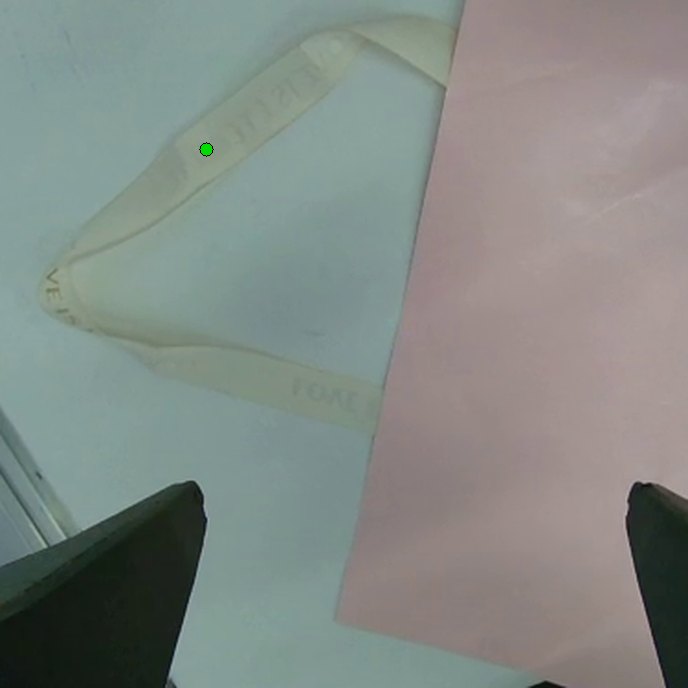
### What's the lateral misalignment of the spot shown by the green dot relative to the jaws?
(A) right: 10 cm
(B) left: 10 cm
B

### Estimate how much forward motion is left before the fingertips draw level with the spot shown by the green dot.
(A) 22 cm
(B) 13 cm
A

